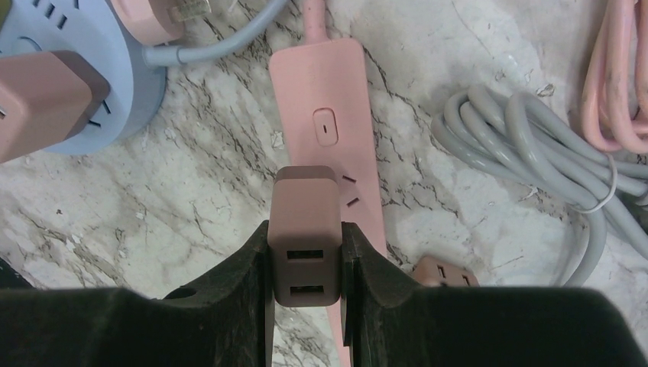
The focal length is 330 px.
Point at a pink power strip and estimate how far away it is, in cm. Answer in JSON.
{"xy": [318, 72], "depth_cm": 14.9}
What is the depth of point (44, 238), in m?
0.26
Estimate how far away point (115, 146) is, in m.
0.21
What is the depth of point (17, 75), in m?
0.13
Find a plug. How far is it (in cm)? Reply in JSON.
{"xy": [55, 89], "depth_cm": 13.6}
